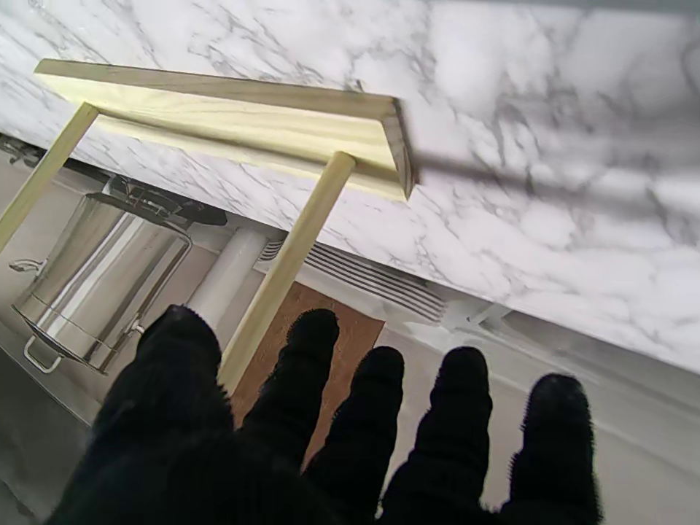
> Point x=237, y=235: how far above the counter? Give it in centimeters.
2.2
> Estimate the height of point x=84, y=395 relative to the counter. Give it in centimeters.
31.1
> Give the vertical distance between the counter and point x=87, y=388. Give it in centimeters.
30.1
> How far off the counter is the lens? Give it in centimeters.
12.7
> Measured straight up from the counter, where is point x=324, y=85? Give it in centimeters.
0.0
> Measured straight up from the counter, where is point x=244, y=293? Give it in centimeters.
9.4
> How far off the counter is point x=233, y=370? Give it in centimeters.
15.3
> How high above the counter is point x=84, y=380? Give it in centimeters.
29.6
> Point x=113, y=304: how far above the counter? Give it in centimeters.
18.9
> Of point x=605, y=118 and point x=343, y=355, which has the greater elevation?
point x=343, y=355
